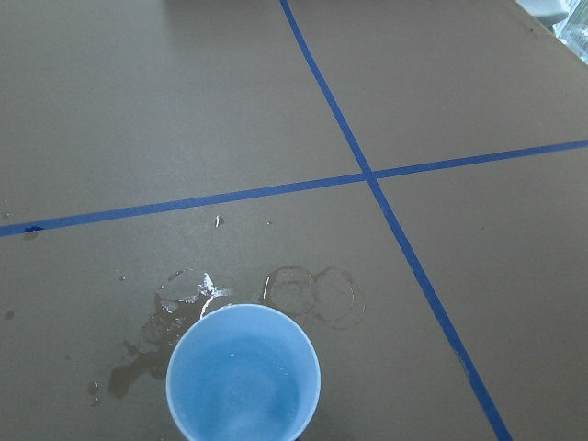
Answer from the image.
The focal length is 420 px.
[request] Pick the farther one: the point at [391, 86] or the point at [141, 309].
[A] the point at [391, 86]
[B] the point at [141, 309]
[reply] A
[request] I want to know how far the point at [141, 309] is from the point at [66, 15].
[A] 30.4 inches
[B] 17.2 inches
[reply] B
[request] Tell me the distance between the camera and the point at [310, 49].
[A] 46.5 inches
[B] 10.1 inches
[C] 21.7 inches
[D] 99.9 inches
[reply] C
[request] From where this photo was taken, how far away is the point at [53, 138]?
[A] 27.5 inches
[B] 16.2 inches
[C] 46.7 inches
[reply] B
